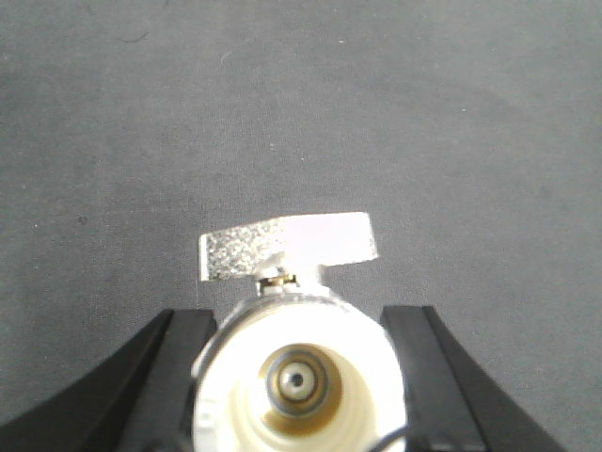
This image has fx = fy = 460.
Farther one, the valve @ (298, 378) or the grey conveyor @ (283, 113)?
the grey conveyor
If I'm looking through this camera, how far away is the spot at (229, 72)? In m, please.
about 0.470 m
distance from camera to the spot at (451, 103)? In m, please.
about 0.473 m
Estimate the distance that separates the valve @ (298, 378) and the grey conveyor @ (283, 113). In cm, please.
about 37.1 cm
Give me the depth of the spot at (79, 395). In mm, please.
about 79 mm
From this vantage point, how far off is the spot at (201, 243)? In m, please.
about 0.127 m
